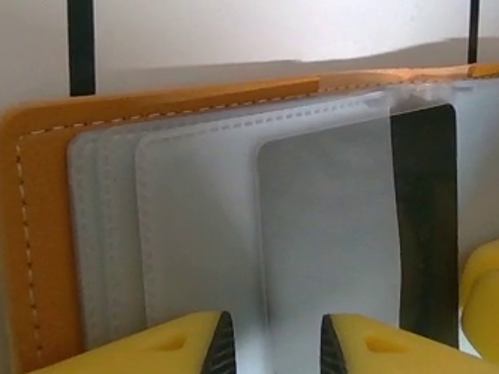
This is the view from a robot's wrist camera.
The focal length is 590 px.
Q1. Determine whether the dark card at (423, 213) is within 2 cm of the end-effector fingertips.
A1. Nope

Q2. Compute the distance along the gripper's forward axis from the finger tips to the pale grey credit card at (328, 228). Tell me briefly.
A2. 2.0 cm forward.

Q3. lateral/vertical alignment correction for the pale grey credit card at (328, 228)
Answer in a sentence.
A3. Translate 1.0 cm to the right and 0.7 cm up.

